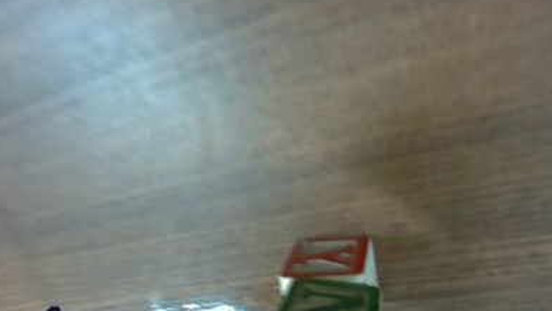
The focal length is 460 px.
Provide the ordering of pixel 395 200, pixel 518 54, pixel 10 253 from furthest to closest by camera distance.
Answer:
pixel 10 253
pixel 395 200
pixel 518 54

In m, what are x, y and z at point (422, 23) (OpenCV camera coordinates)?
(0.049, -0.044, 0.154)

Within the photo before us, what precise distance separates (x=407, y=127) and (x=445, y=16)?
3.9cm

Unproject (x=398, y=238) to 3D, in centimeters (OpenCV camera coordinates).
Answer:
(4.7, 3.2, 17.7)

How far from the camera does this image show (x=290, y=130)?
177mm

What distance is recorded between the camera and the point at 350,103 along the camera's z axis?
0.550 ft

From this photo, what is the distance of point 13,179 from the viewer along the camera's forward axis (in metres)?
0.220

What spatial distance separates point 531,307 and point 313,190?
3.68 inches

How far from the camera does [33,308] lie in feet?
0.790

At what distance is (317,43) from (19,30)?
0.127 m

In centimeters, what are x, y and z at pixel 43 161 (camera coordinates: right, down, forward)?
(-10.6, 0.3, 21.3)

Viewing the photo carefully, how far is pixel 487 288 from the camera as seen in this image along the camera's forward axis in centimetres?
17.2

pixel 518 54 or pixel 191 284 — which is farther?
pixel 191 284

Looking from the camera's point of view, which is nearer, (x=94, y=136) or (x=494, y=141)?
(x=494, y=141)

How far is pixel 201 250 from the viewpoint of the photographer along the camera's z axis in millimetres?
202

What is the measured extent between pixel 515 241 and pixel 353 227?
5.9cm

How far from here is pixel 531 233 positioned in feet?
0.533

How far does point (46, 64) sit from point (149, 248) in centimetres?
9.0

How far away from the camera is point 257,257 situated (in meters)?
0.196

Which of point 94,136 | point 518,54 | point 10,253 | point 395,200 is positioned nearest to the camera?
point 518,54

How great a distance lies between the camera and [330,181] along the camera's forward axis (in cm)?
17.8

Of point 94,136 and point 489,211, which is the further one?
point 94,136

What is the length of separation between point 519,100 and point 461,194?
3.8 centimetres
